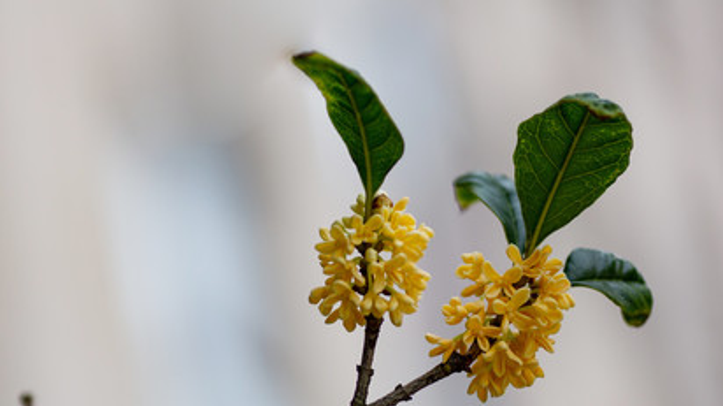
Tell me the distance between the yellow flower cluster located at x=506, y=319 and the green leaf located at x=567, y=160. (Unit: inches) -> ~1.8in
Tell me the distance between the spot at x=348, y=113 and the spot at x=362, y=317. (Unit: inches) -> ~1.9in
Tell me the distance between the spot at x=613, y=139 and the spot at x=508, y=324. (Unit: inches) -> ~2.1in
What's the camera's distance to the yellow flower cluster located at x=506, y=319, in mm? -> ~306mm
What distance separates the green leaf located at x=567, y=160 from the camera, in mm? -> ~323mm
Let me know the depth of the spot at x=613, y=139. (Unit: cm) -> ~31.6cm
